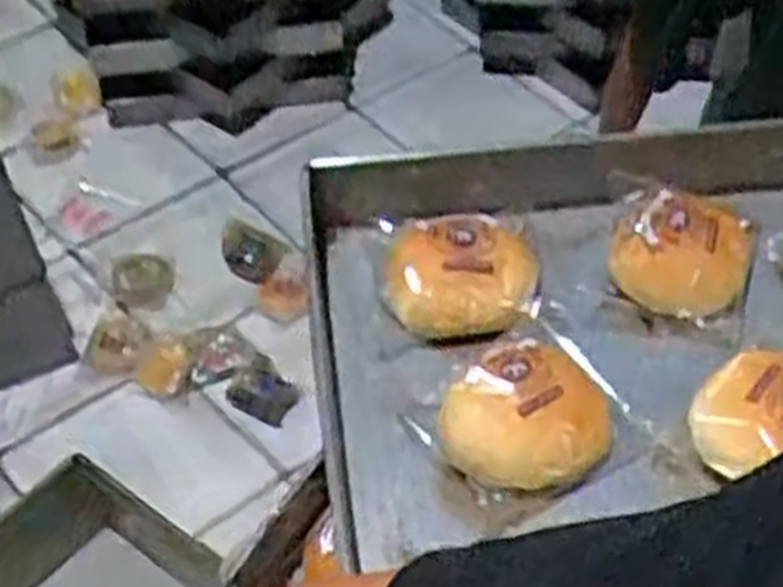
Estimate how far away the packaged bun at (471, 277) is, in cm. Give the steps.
Endpoints: (383, 277), (539, 277)
Real size ≈ 10.1 cm
Size in the image = 539 - 383 = 156 px
Focal length ≈ 1140 px
Depth = focal length · real size / size in the image = 1140 · 10.1 / 156 = 73.8 cm
